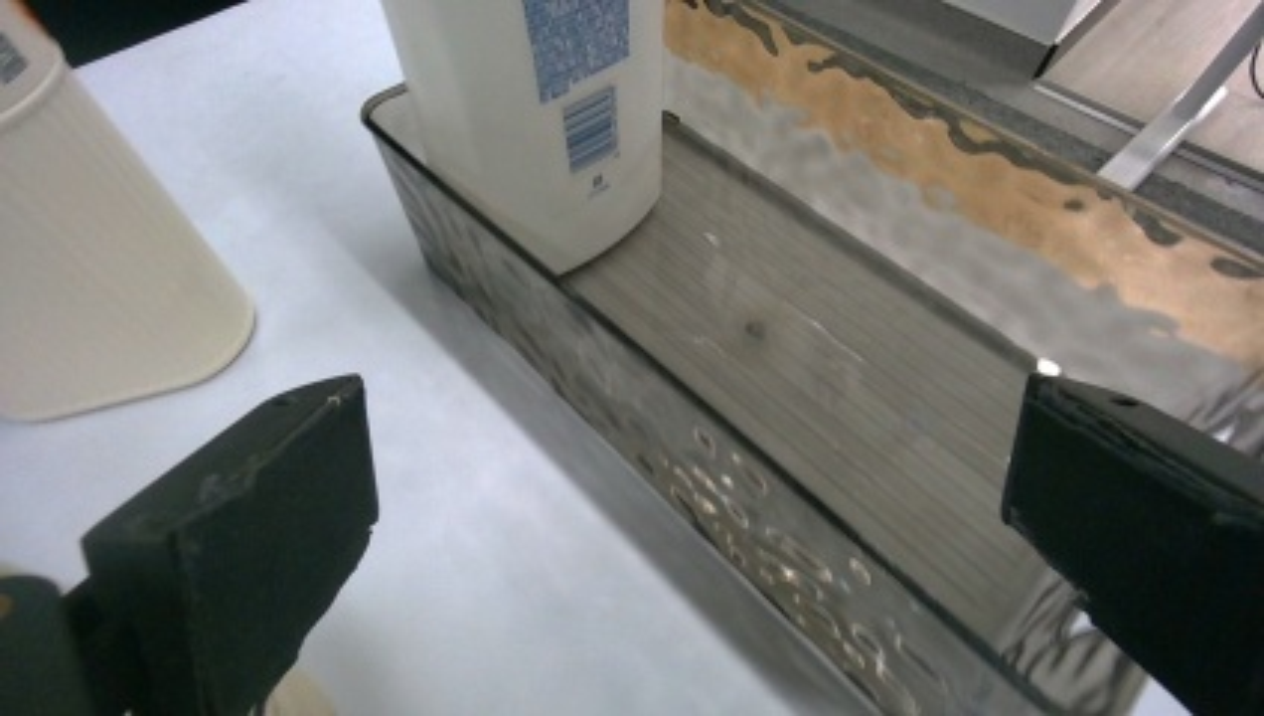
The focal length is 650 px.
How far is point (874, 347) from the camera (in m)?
0.257
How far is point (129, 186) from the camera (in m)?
0.200
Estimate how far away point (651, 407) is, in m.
0.177
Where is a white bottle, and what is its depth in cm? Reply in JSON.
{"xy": [532, 73], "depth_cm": 19.6}
